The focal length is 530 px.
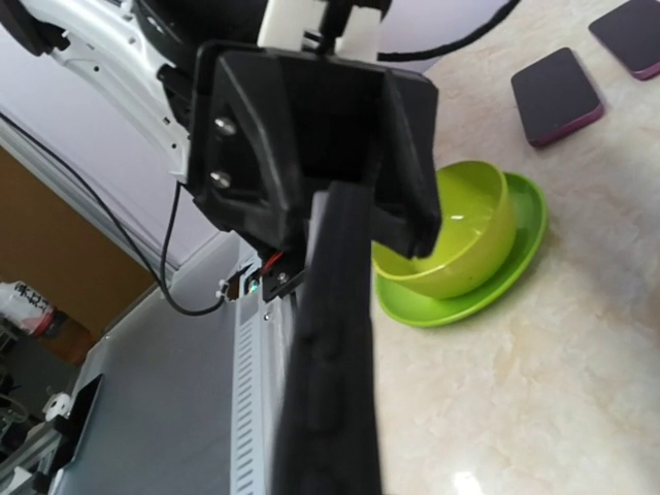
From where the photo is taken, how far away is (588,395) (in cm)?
25.8

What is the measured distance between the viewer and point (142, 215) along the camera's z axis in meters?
0.842

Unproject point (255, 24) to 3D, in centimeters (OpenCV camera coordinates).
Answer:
(-3.6, -11.5, 25.7)

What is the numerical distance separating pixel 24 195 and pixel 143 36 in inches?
36.21

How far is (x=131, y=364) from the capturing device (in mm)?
746

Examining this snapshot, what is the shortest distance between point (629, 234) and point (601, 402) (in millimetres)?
116

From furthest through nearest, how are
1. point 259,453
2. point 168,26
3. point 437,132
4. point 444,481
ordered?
point 437,132 → point 259,453 → point 444,481 → point 168,26

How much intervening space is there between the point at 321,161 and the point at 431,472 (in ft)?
0.647

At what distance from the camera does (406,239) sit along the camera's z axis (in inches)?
6.19

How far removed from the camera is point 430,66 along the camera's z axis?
2.402 ft

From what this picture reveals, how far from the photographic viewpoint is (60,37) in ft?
1.405

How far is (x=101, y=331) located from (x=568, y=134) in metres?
0.885

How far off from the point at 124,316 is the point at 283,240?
0.865 m

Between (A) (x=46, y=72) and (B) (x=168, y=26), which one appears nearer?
(B) (x=168, y=26)

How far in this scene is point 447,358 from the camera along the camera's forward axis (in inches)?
13.66

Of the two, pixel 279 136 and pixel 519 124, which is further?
pixel 519 124

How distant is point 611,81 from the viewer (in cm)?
41.8

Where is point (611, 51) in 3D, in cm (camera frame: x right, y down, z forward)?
(26.4, -18.2, 43.3)

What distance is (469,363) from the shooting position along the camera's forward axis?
0.331 metres

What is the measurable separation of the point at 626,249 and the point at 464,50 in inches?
18.62

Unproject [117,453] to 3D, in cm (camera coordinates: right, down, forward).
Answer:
(-25.0, 24.7, 58.4)

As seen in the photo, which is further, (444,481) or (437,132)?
(437,132)

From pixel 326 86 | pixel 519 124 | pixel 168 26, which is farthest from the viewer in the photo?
pixel 519 124
